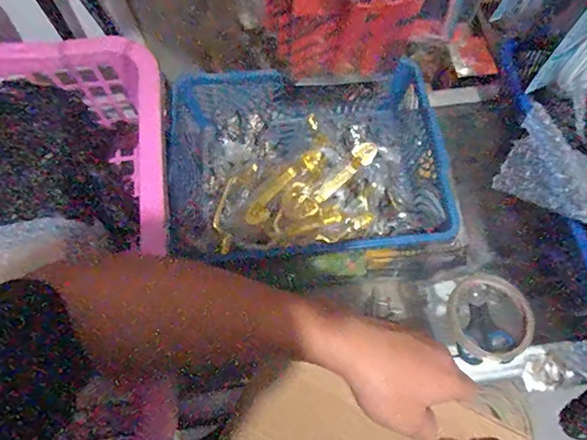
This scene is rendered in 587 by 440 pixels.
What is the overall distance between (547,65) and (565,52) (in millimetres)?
21

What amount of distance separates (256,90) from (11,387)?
14.85 inches

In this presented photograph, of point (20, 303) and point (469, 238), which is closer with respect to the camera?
point (20, 303)

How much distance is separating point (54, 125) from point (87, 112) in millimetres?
37

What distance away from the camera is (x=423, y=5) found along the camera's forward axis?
0.44 meters

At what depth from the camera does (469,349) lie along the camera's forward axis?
0.44 meters

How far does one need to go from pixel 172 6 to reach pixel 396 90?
25.7 cm

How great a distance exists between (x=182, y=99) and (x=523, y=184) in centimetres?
38.3

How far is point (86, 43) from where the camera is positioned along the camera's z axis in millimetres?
458

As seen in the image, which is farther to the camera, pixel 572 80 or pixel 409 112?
pixel 409 112

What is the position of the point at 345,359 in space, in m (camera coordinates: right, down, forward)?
(0.035, 0.092, 0.283)

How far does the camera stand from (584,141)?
46.9 centimetres

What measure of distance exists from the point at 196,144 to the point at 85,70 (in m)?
0.13

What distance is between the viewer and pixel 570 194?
399mm

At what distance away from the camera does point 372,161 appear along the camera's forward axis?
1.544 ft

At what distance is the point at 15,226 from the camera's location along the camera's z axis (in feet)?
1.36

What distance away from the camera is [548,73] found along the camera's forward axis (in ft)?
1.39

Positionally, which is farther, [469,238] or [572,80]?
[469,238]

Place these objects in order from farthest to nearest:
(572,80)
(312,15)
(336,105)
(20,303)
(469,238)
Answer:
(469,238), (336,105), (312,15), (572,80), (20,303)

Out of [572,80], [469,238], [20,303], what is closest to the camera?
[20,303]

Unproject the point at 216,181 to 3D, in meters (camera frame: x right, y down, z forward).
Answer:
(-0.089, -0.045, 0.512)

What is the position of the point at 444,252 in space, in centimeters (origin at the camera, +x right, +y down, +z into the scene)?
(22.7, 4.9, 63.5)

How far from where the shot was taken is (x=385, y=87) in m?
0.50
